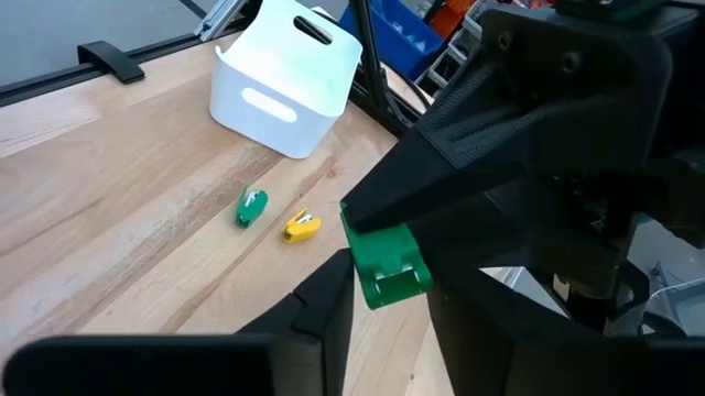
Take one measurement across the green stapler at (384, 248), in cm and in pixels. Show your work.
Actual size ≈ 1.7 cm
Edge pixels: (353, 258), (415, 239)
Apparent size = √((415 - 353)² + (258 - 239)²) = 65 px
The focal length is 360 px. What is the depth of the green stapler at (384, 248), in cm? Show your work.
Depth = focal length × actual size / apparent size = 360 × 1.7 / 65 = 9.4 cm
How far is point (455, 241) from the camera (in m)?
0.11
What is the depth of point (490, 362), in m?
0.07
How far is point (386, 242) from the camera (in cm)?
9.6
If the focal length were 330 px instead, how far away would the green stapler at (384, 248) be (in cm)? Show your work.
Depth = focal length × actual size / apparent size = 330 × 1.7 / 65 = 8.6 cm
